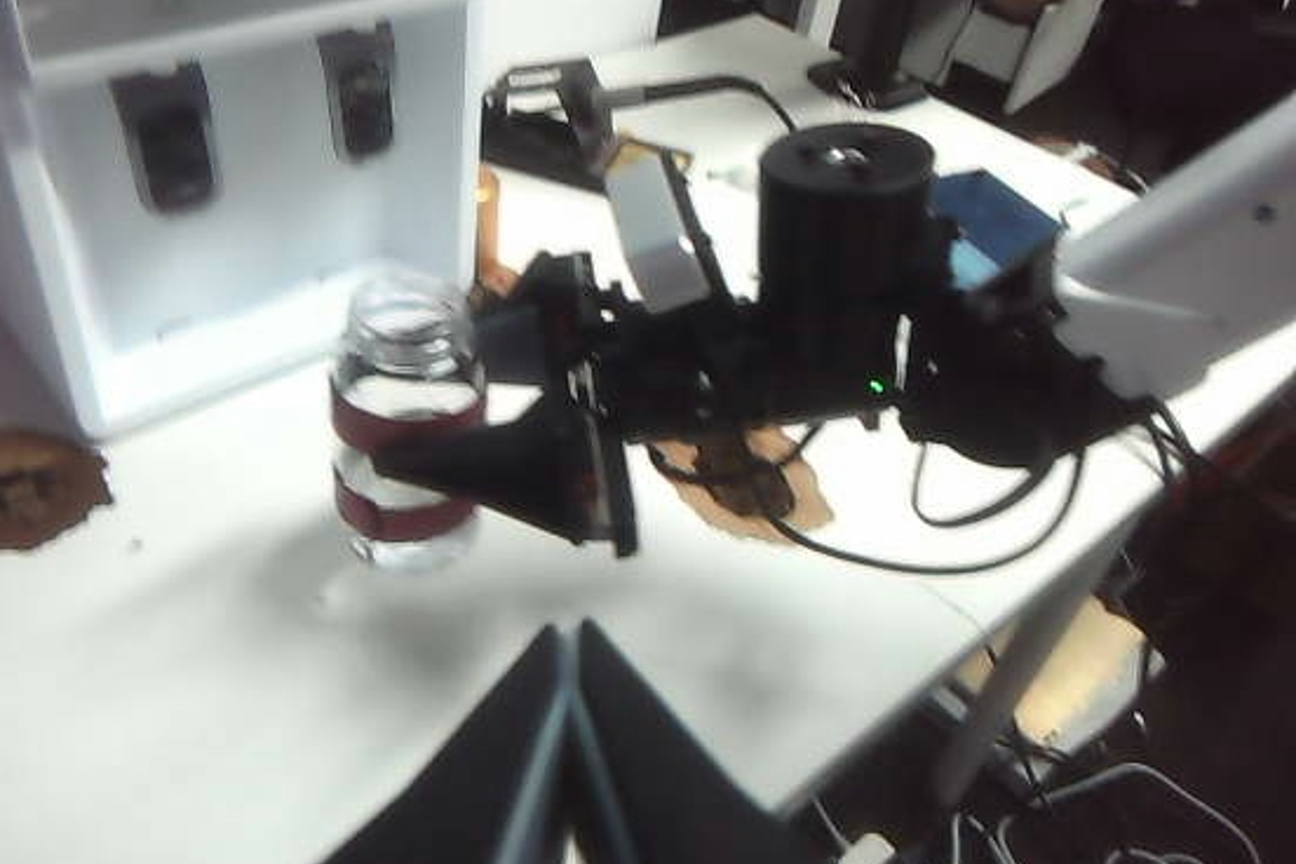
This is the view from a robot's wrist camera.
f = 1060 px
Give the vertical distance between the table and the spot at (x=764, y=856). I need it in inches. Its height is 14.5 in.
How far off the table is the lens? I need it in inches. It's 16.9 in up.
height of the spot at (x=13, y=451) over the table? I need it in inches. It's 0.0 in up.
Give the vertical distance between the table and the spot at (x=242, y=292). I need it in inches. Its height is 1.3 in.
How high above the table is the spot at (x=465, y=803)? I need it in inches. It's 14.4 in up.
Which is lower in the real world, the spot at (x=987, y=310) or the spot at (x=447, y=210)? The spot at (x=447, y=210) is lower.
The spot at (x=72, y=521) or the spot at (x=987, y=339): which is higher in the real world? It's the spot at (x=987, y=339).
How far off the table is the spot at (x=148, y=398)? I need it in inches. Its height is 0.7 in.
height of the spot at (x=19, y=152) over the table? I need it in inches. Its height is 7.0 in.
